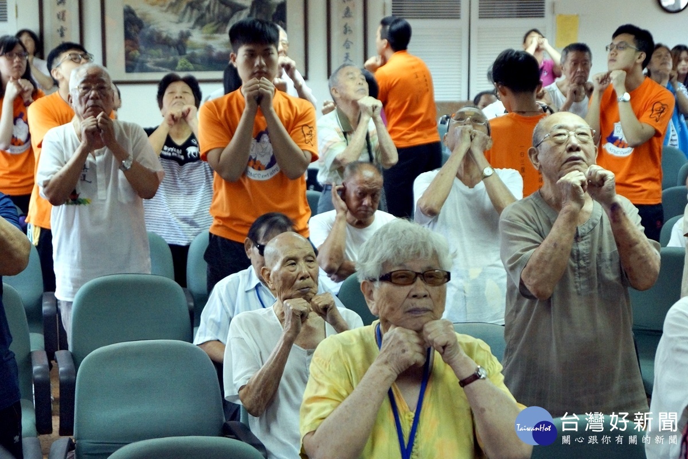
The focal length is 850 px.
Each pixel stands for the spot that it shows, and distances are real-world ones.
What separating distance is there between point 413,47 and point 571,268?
6249 mm

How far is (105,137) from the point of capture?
3.07m

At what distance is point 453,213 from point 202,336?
36.6 inches

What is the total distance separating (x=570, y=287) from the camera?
6.96 ft

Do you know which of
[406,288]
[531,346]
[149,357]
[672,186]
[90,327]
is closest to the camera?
[406,288]

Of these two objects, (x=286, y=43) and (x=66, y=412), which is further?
(x=286, y=43)

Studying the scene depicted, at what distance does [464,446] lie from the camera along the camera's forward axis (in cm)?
166

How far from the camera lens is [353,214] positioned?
3.43 meters

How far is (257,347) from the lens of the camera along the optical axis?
7.77ft

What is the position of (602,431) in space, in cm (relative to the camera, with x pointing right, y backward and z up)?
(61, -200, -48)

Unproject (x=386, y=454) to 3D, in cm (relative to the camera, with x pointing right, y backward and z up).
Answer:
(8, -163, -43)

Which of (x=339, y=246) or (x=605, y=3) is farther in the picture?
(x=605, y=3)

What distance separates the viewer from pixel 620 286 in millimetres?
2143

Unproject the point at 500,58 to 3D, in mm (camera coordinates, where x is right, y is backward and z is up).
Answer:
(574, -3123, 627)

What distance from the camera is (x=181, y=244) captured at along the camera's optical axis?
411 centimetres

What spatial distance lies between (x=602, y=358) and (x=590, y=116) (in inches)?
86.7

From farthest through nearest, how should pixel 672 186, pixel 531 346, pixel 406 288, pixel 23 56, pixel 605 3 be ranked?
1. pixel 605 3
2. pixel 672 186
3. pixel 23 56
4. pixel 531 346
5. pixel 406 288

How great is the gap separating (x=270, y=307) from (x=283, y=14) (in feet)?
18.8

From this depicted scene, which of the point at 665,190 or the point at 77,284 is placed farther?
the point at 665,190

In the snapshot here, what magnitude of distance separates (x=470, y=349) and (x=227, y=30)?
6.55m

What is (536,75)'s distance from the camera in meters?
3.16

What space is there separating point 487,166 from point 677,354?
4.04 ft

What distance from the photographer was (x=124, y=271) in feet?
10.8
